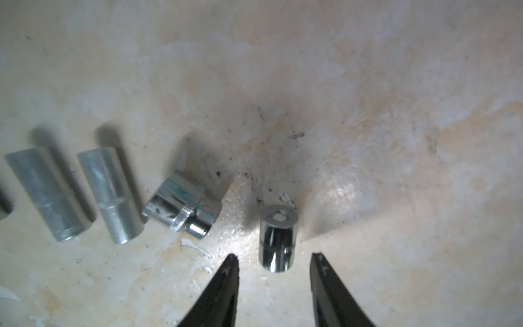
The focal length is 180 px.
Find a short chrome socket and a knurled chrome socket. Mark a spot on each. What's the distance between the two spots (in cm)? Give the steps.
Short chrome socket: at (278, 237), depth ≈ 8.8 cm
Knurled chrome socket: at (184, 207), depth ≈ 8.5 cm
Gap in the image plane ≈ 4.6 cm
Depth gap = 8.8 − 8.5 = 0.3 cm
Straight-line distance = √(gap in the image plane² + depth gap²) = √(4.6² + 0.3²) = 4.6 cm
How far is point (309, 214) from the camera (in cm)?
10.6
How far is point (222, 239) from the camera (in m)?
0.112
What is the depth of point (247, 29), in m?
0.085
